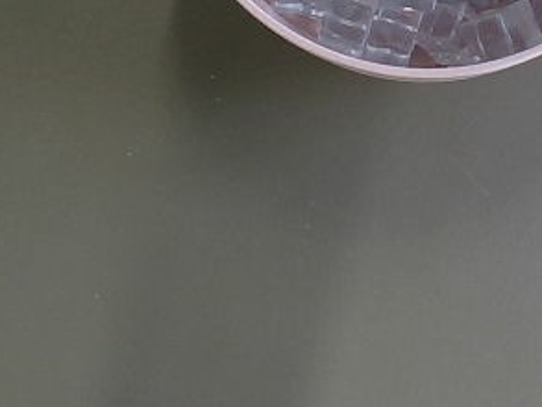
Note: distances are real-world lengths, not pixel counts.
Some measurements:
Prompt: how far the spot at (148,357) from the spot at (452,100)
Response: 18.7 centimeters

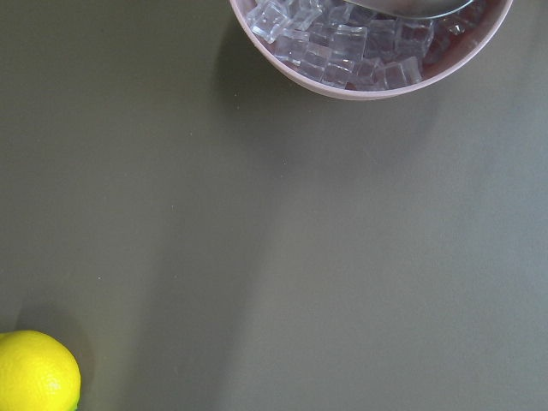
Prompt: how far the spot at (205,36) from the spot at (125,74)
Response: 8.3 centimeters

